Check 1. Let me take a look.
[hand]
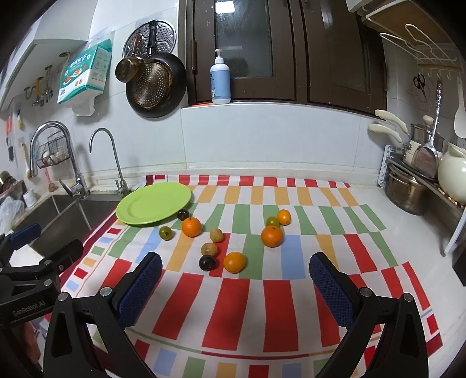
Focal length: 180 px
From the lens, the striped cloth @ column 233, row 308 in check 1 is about 0.21 m away.
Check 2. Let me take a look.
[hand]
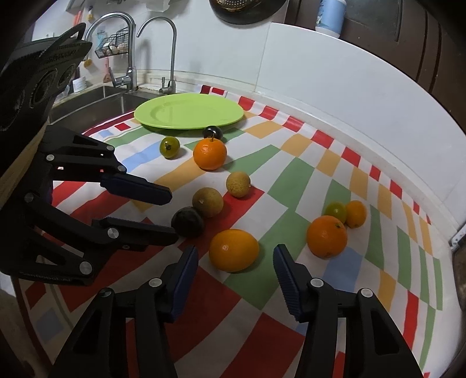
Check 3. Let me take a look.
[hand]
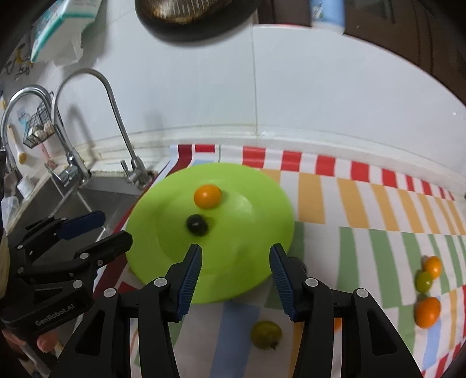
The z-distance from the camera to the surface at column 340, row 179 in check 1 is 0.54 m.
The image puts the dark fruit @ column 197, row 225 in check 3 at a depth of 0.21 m.
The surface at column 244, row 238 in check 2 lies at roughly 0.13 m from the camera.
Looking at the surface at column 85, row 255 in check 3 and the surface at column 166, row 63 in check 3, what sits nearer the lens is the surface at column 85, row 255 in check 3.
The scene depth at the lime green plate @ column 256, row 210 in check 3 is 0.23 m.
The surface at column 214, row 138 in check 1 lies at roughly 0.54 m from the camera.
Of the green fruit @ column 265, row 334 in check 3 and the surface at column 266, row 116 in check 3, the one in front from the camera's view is the green fruit @ column 265, row 334 in check 3.
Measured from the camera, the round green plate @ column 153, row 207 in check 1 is 0.45 m away.
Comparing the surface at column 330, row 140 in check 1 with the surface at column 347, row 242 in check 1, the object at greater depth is the surface at column 330, row 140 in check 1.
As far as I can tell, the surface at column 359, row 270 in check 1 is 0.24 m from the camera.
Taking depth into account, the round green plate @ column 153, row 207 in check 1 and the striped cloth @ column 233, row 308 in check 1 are 0.34 m apart.
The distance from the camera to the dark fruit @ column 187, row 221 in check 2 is 0.14 m.
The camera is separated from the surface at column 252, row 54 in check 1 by 0.45 m.
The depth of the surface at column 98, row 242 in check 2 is 0.07 m.
